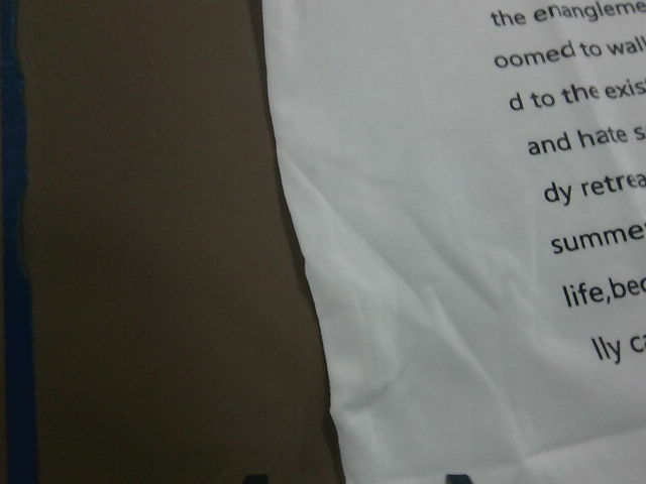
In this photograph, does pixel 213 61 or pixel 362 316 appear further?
pixel 213 61

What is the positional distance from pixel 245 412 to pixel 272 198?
0.09 metres

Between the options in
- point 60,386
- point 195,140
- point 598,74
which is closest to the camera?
point 60,386

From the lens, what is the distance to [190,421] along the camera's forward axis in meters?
0.17

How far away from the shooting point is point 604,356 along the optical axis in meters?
0.19

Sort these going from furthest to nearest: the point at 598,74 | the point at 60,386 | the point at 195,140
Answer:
the point at 598,74 > the point at 195,140 > the point at 60,386

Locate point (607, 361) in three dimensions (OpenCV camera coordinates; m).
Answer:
(0.113, 0.047, 0.187)

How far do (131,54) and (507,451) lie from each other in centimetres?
22.4

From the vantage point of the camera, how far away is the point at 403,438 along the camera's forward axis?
0.17 meters

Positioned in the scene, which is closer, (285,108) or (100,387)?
(100,387)

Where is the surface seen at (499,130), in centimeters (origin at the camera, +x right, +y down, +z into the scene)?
(7.8, -5.1, 20.8)

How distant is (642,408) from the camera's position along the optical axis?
18.4cm

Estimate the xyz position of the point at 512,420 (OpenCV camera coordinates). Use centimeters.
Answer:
(7.2, 6.7, 17.9)

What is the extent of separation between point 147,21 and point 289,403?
6.91 inches

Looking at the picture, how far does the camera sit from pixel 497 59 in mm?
217

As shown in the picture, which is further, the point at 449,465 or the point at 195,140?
the point at 195,140

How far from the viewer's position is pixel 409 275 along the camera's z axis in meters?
0.19

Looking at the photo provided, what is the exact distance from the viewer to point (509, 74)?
21.6cm

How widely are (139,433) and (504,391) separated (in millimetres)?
137

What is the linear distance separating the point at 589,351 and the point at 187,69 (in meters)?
0.20

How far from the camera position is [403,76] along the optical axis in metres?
0.21

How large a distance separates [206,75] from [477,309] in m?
0.15

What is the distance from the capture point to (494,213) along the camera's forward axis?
0.652 ft
